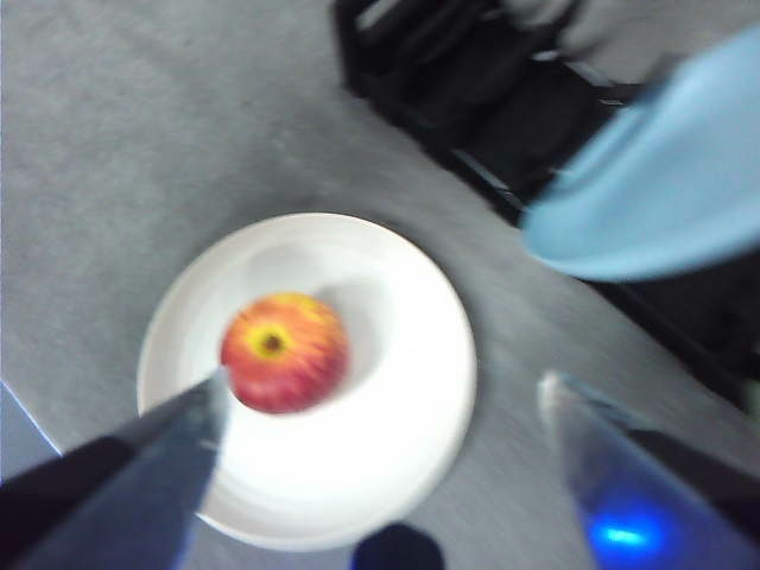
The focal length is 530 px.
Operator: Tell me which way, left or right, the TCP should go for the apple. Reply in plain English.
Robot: For the apple, it's left.
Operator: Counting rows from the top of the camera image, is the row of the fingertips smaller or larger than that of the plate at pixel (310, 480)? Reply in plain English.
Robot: The row number is smaller for the fingertips.
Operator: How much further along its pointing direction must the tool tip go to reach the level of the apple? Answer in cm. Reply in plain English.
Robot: Approximately 13.4 cm.
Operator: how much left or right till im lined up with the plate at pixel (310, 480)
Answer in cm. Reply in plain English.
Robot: Looks like 4.7 cm left.
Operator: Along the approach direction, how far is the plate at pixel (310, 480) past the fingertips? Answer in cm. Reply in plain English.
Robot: 14.3 cm more.
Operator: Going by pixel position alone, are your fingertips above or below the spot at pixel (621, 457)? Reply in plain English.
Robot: The fingertips appear above the spot at pixel (621, 457) in the picture.
